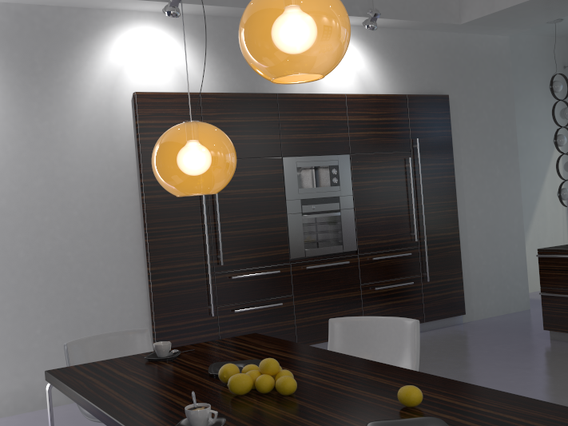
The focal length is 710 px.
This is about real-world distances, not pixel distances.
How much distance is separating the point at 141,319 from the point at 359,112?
2.99 m

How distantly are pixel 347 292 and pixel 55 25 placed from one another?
3642 mm

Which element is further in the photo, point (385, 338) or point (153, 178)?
point (153, 178)

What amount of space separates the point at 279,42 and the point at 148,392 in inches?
55.9

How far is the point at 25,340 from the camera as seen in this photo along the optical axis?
5418mm

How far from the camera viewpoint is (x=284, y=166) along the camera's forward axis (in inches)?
262

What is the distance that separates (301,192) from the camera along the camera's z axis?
22.2 feet

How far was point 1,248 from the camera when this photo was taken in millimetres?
5340

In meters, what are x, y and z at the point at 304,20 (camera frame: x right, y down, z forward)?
(0.06, -0.57, 2.10)

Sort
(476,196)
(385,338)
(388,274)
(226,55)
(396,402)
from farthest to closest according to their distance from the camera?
(476,196), (388,274), (226,55), (385,338), (396,402)

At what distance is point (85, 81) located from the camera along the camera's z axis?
5733 millimetres

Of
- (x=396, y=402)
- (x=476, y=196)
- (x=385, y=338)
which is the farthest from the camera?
(x=476, y=196)

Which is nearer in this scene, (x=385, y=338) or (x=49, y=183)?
(x=385, y=338)

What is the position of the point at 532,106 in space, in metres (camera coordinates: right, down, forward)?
(3.40, -1.46, 9.92)

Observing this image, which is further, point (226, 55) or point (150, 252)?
point (226, 55)

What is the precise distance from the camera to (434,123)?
7687mm

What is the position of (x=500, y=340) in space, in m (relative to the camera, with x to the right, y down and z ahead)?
(2.06, 1.21, 6.90)

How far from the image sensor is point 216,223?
626cm

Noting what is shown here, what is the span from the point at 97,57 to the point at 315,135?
2.20 metres

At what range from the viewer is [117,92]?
5.88 metres

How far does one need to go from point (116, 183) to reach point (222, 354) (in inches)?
115

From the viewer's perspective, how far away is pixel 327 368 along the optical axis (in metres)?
2.88

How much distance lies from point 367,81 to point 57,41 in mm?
3158
